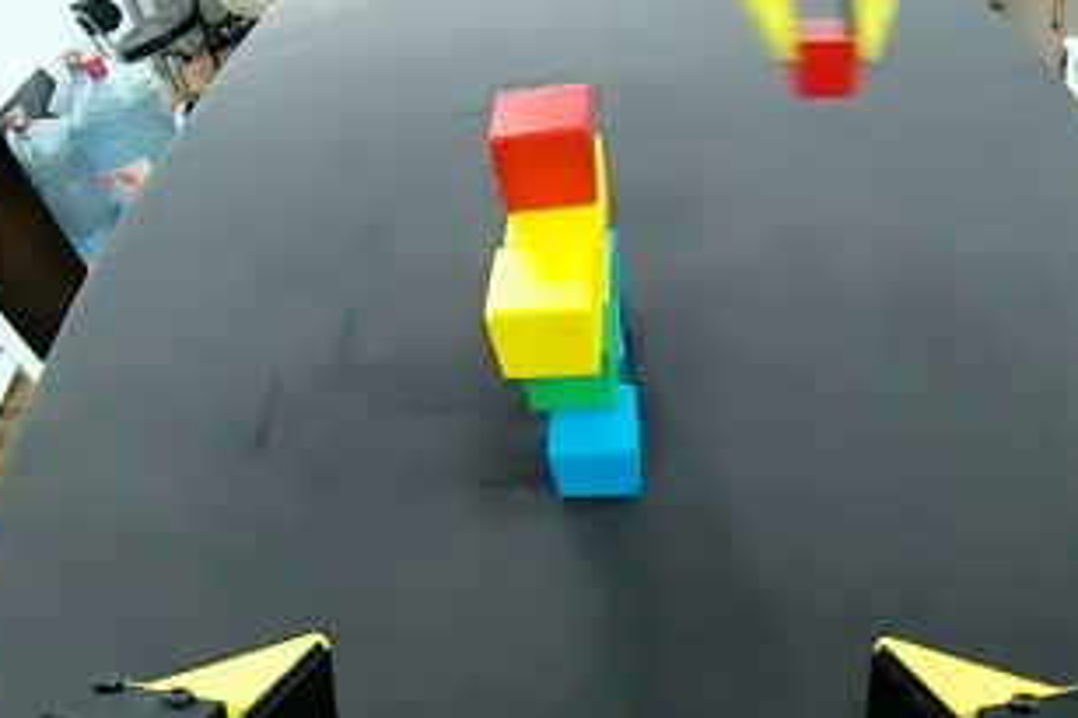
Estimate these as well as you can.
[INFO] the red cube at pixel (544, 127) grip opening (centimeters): 3.1
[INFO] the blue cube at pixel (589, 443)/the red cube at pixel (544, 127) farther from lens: blue cube
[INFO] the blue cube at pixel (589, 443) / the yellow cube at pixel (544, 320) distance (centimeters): 5.6
